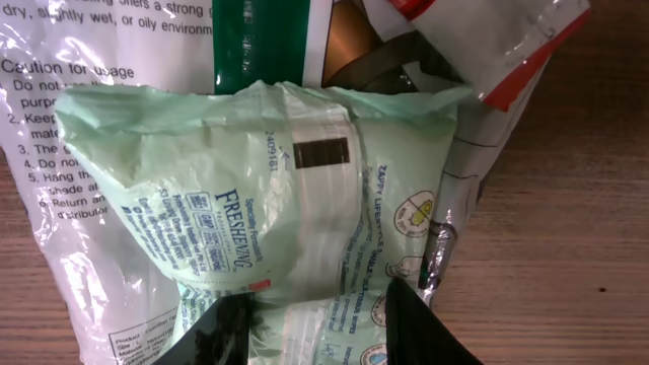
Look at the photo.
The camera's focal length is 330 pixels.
### Vertical misalignment, gripper frame, to the white instruction-printed pack near (43, 174): how much and which way? Reply in plain English.
The white instruction-printed pack near (43, 174) is 3.9 centimetres up.

### Do you know how far the fingertips are from the pale green wipes packet near (254, 193)? Reply in plain English.
My estimate: 4.7 centimetres.

### Find the gripper displacement, left-right and up-down in the camera view, that aligns it with the dark barcode strip near (319, 153). Reply in plain English.
Approximately 0.0 centimetres to the left and 4.9 centimetres up.

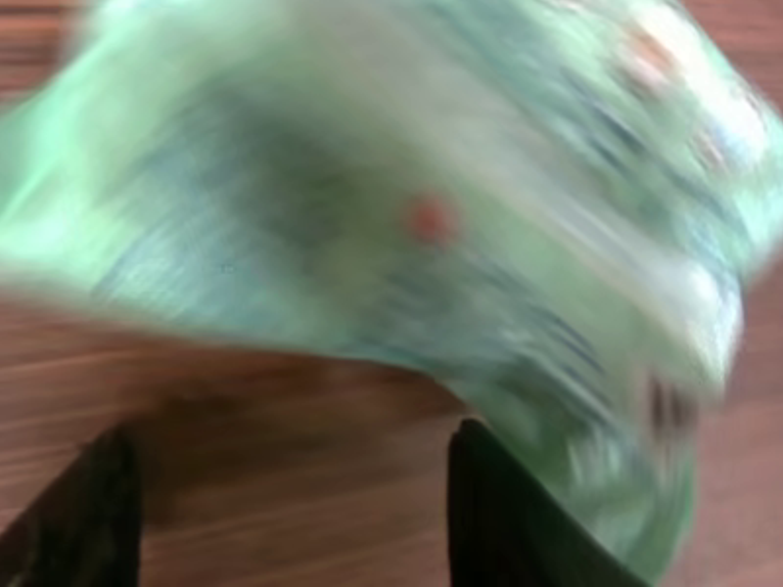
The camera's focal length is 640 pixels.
### Vertical misalignment, gripper frame, to the blurred light-green pouch near (368, 196): how much and which way? Reply in plain English.
The blurred light-green pouch near (368, 196) is 3.3 centimetres up.

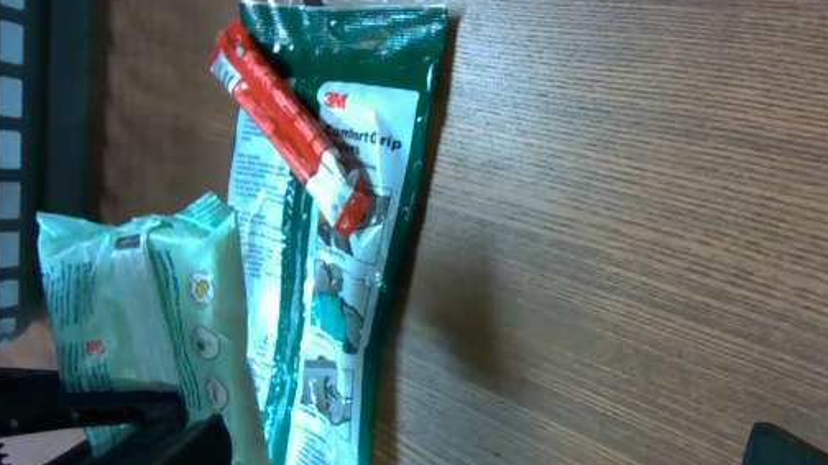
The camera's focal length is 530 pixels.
### Vertical misalignment, gripper frame, to the red stick packet near (286, 124): how much and which way? Reply in plain English.
The red stick packet near (286, 124) is 1.9 centimetres up.

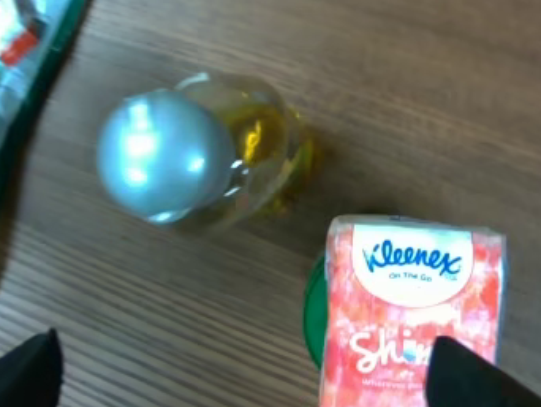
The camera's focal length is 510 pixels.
### Vertical misalignment, gripper frame, to the small bottle near (193, 151): how much and which way? Reply in plain English.
The small bottle near (193, 151) is 2.4 centimetres up.

